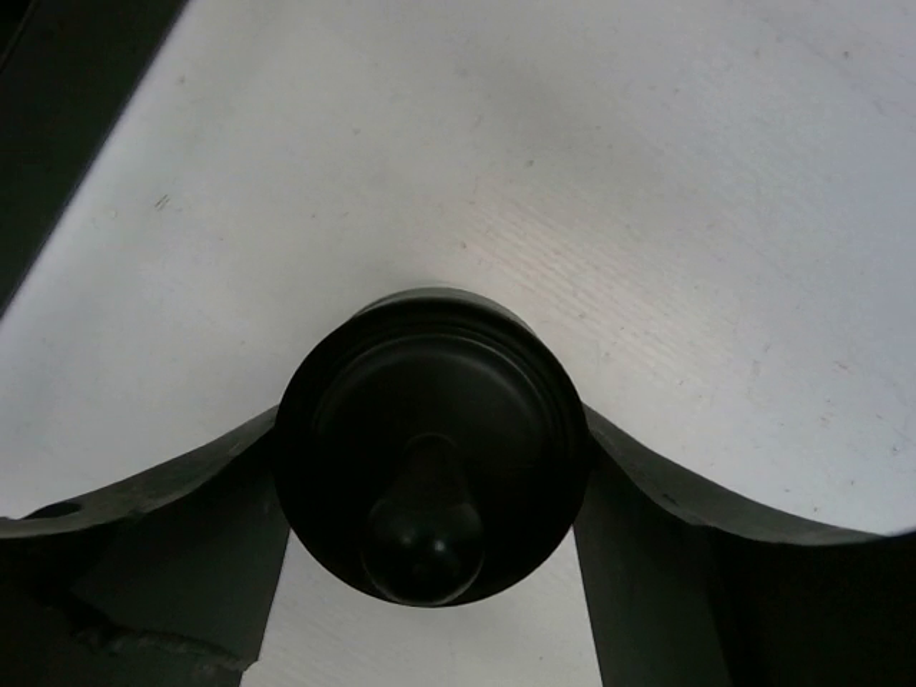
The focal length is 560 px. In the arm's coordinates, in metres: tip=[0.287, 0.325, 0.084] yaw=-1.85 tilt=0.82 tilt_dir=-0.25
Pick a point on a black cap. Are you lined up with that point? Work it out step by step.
Black cap: at (430, 444)
Spot straight below the gripper: (434, 414)
Error right in the picture ~ 0.003 m
Error up in the picture ~ 0.004 m
Picture right, in the arm's axes = (cos(yaw), sin(yaw)) = (cos(-1.85), sin(-1.85)) = (-0.276, -0.961)
Picture up, in the arm's axes = (-sin(yaw), cos(yaw)) = (0.961, -0.276)
Move = error right * picture right + error up * picture up = 0.003 * (-0.276, -0.961) + 0.004 * (0.961, -0.276) = (0.003, -0.004) m
New position = tip + move = (0.287, 0.325) + (0.003, -0.004) = (0.290, 0.321) m
Length of the move = sqrt(0.003**2 + (-0.004)**2) = 0.005 m
Lined up (within 0.02 m)? 0.005 < 0.02, so yes
